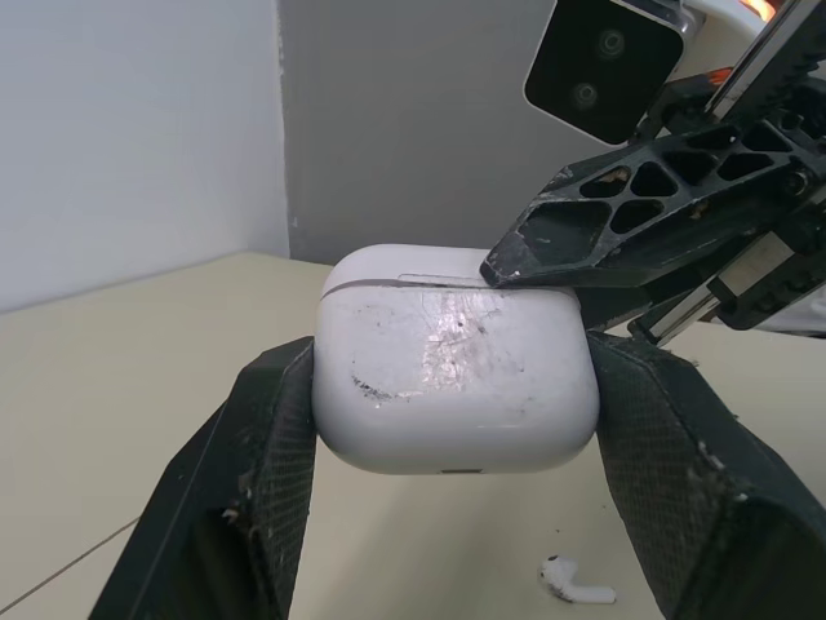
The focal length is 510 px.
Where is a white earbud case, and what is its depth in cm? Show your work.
Location: (452, 368)
Edge pixels: (314, 359), (591, 359)
Size in pixels = 591 − 314 = 277 px
Actual size ≈ 4.8 cm
Depth = focal length × actual size ÷ size in pixels = 510 × 4.8 ÷ 277 = 8.8 cm
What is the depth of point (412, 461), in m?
0.082
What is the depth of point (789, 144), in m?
0.100
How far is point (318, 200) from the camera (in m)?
0.852
